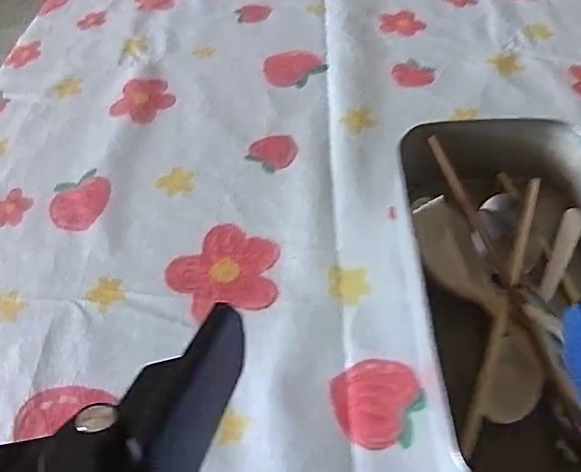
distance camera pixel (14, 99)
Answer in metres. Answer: 0.440
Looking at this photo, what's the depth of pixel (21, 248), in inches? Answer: 13.4
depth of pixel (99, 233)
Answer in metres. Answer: 0.342
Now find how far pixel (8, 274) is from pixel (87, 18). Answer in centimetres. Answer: 30.9
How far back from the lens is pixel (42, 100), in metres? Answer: 0.433
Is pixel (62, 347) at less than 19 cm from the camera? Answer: no
